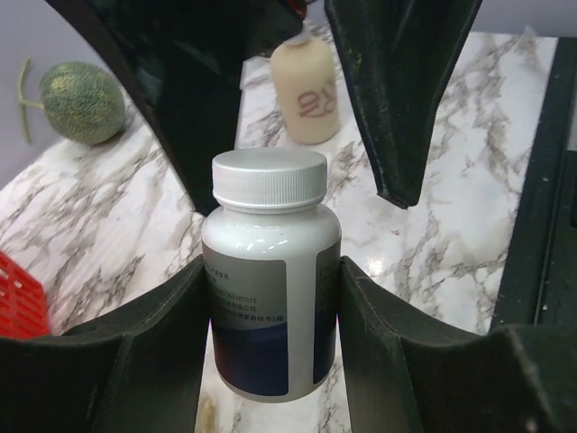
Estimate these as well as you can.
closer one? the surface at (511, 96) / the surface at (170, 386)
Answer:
The surface at (170, 386)
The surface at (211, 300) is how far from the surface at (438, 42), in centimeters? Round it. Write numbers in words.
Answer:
Ten centimetres
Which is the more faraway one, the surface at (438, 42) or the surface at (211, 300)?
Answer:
The surface at (211, 300)
